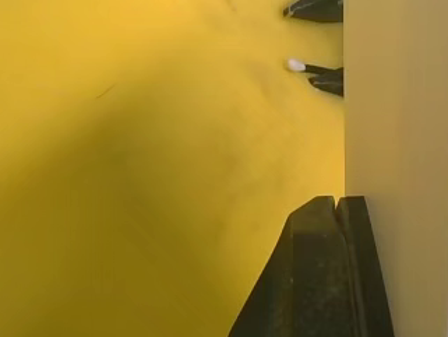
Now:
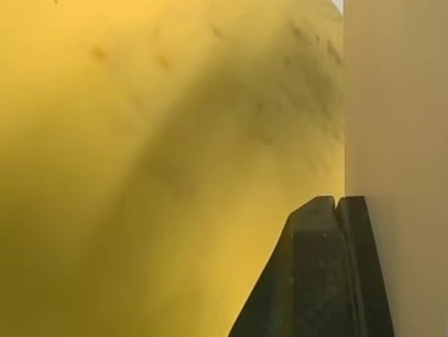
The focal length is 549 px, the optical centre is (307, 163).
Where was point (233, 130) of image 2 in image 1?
[321, 45]
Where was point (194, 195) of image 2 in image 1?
[283, 95]
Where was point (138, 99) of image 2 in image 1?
[231, 1]
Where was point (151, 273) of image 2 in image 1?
[241, 156]
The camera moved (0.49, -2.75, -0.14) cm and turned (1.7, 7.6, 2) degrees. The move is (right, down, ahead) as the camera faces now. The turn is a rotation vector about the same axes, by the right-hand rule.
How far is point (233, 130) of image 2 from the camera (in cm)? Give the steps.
In image 1: (321, 45)
Lens distortion: small
Without the rotation = (321, 45) rotated by (-1.7, -7.6, -2) degrees = (244, 62)
Parallax in y = 62 - 130 = -68 px
Pixels from centre = 62 - 163 = -101 px
Depth = (focal length * move down - pixels from centre * move ahead) / parallax = (549 * (-2.75) - (-101) * (-0.14)) / (-68) = (-1509.75 - 14.14) / (-68) = -1523.89 / (-68) = 22.4 cm
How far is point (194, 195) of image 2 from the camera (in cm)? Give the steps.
In image 1: (283, 95)
Lens distortion: small
Without the rotation = (283, 95) rotated by (-1.7, -7.6, -2) degrees = (207, 113)
Parallax in y = 113 - 195 = -82 px
Pixels from centre = 113 - 163 = -50 px
Depth = (focal length * move down - pixels from centre * move ahead) / parallax = (549 * (-2.75) - (-50) * (-0.14)) / (-82) = (-1509.75 - 7) / (-82) = -1516.75 / (-82) = 18.5 cm
